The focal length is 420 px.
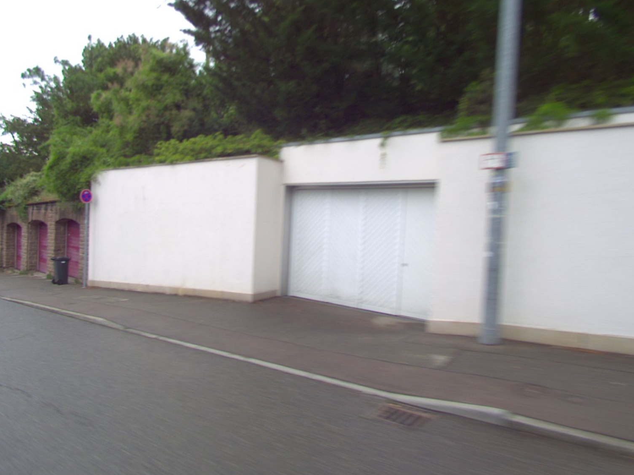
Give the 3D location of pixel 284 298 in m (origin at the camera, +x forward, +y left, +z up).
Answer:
(9.59, 0.77, -1.37)

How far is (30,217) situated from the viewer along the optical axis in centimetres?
1683

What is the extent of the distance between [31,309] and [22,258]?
10.2 m

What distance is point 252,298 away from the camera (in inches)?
347

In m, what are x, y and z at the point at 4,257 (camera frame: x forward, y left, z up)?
(19.10, 15.10, -0.95)

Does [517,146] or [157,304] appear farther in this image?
[157,304]

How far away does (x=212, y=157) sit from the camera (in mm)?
10195

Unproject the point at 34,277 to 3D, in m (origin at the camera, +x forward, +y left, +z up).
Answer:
(17.08, 12.11, -1.66)

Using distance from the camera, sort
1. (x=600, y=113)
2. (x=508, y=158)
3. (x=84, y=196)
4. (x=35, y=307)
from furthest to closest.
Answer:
(x=84, y=196), (x=35, y=307), (x=600, y=113), (x=508, y=158)

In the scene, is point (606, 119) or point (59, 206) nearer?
point (606, 119)

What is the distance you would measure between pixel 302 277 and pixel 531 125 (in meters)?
5.19

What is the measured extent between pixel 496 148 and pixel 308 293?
4.83 m

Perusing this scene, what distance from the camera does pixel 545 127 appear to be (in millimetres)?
6386

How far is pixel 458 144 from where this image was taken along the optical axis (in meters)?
6.43

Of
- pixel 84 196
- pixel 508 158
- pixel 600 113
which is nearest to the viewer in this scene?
pixel 508 158

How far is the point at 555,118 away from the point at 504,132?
66 cm

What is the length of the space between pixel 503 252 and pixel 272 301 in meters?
5.06

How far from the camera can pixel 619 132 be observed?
5.35 metres

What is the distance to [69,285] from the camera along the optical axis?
46.4 ft

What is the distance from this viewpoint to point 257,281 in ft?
29.3

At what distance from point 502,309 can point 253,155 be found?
6.30 m

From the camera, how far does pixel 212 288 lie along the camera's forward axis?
9517 mm

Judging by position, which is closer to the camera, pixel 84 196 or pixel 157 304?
pixel 157 304
